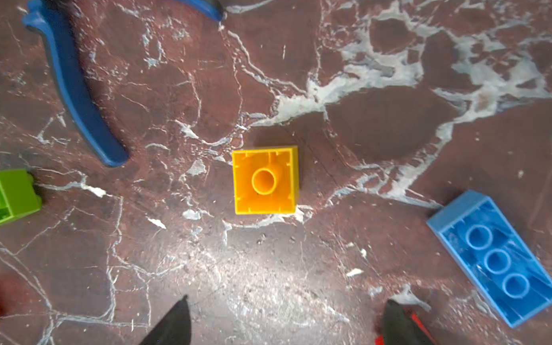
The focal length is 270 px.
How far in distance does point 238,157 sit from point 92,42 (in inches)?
5.67

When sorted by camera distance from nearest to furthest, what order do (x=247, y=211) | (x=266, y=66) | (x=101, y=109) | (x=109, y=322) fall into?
(x=247, y=211)
(x=266, y=66)
(x=101, y=109)
(x=109, y=322)

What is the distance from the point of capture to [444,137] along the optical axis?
0.536 ft

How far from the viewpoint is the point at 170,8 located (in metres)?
0.180

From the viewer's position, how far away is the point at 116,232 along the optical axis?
20.7 centimetres

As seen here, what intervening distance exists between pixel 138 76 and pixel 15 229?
0.509ft

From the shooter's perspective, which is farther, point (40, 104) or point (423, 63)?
point (40, 104)

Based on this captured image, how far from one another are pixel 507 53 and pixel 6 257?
1.262 feet

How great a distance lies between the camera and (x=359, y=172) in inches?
6.86

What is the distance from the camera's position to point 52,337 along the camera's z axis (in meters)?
0.228

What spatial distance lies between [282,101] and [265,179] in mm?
58

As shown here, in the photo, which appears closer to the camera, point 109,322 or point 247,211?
point 247,211

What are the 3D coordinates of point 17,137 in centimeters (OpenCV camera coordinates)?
(-19.8, -2.6, 21.1)

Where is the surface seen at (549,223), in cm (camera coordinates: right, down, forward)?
(16.9, 2.9, 16.1)

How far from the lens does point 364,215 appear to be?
177 millimetres

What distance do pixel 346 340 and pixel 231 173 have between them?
135 mm

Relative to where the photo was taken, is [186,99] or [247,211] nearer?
[247,211]

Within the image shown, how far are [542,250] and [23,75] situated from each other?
0.375m

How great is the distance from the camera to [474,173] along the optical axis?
0.537ft

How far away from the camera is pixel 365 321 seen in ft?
0.608

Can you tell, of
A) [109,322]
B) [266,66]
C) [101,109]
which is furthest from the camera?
[109,322]

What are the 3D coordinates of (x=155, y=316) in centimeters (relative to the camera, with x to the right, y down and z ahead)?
(-9.1, 10.1, 21.1)

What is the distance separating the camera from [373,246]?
0.586 feet
